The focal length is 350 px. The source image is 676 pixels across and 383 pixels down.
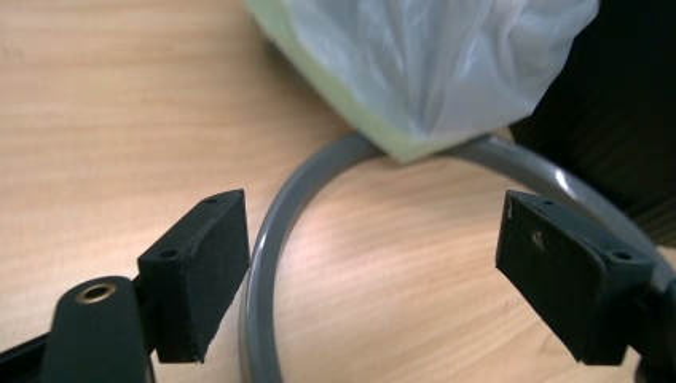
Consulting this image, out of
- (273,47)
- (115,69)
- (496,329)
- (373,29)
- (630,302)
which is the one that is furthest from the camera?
(273,47)

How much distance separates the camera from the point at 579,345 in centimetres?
6.9

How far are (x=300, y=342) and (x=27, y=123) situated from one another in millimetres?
204

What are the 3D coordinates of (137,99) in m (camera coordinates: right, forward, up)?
(-0.136, 0.234, 0.063)

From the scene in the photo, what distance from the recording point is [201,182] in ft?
0.674

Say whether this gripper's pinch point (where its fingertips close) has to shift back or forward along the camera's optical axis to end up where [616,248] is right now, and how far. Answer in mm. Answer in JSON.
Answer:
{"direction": "back", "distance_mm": 46}

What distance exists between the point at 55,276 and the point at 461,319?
203 mm

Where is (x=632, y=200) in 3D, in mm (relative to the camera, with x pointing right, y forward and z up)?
(190, 222, -5)

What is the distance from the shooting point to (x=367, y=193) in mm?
228

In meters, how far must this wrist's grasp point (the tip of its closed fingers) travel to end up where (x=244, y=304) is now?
0.078

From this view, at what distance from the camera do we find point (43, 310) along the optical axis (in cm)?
14.9

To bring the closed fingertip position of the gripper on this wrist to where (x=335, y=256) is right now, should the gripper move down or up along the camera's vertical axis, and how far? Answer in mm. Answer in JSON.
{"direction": "down", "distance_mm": 29}

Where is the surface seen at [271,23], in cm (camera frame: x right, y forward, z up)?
(-3.5, 18.2, 8.9)

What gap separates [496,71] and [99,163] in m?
0.222

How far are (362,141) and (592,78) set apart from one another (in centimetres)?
14.9

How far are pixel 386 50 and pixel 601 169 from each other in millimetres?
172

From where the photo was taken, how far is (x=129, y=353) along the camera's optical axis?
0.160 ft

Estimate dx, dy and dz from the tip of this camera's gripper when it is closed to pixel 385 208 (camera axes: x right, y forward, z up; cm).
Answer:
(2.0, 11.0, -0.3)

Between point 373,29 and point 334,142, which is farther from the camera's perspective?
point 334,142

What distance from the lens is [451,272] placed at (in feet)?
0.677

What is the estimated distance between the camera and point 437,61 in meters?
0.152

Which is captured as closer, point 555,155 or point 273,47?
point 555,155

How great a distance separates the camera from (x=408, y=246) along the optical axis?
0.690ft

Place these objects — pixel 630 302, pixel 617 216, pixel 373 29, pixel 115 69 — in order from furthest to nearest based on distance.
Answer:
pixel 115 69
pixel 617 216
pixel 373 29
pixel 630 302

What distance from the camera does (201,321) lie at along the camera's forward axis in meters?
0.070

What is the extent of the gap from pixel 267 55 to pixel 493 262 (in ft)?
0.787

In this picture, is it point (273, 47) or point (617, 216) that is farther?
point (273, 47)
